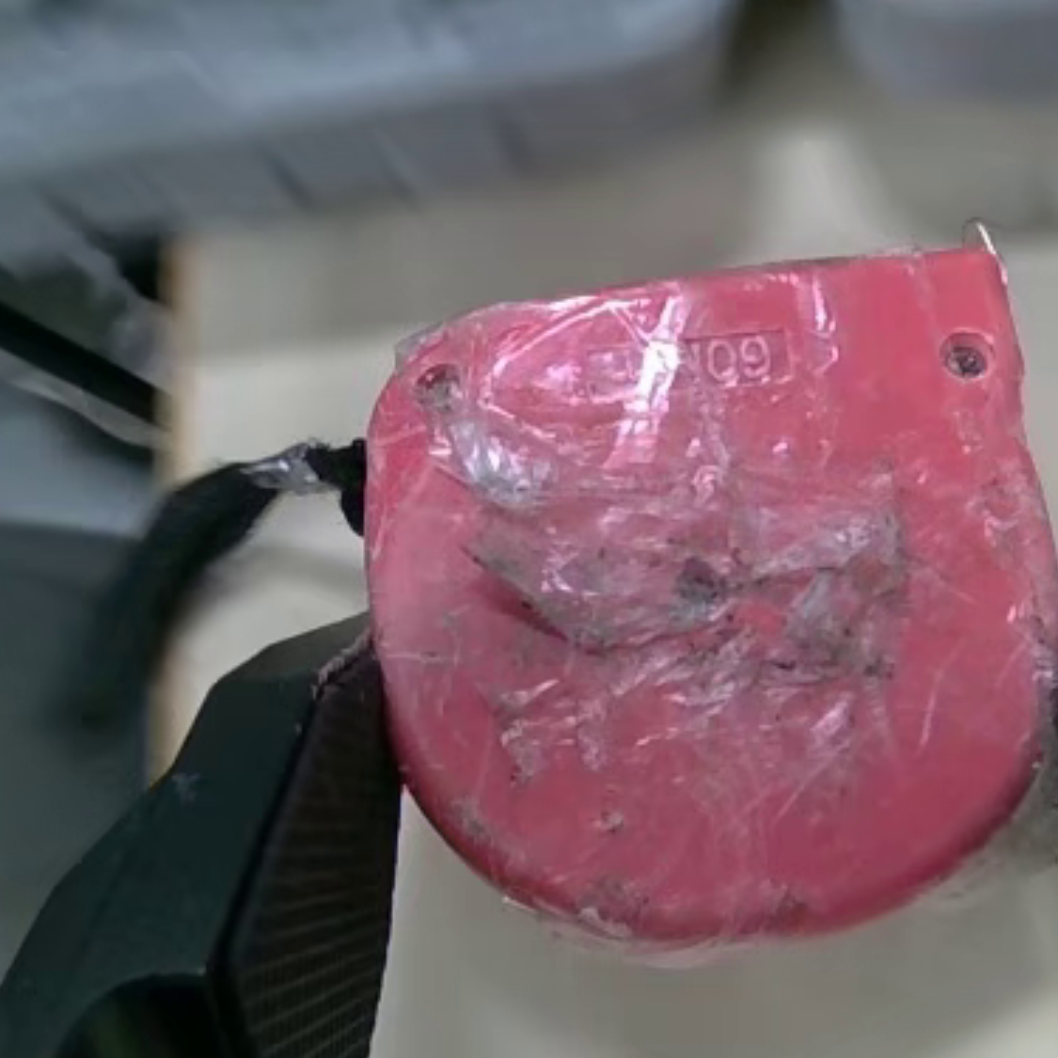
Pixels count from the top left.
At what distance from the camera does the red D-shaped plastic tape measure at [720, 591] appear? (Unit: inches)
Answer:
In this image, the depth of the red D-shaped plastic tape measure at [720, 591] is roughly 3.5 inches.
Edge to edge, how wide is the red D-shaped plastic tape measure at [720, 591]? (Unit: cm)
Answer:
To fit around the red D-shaped plastic tape measure at [720, 591], the fingers should spread 5.5 centimeters.
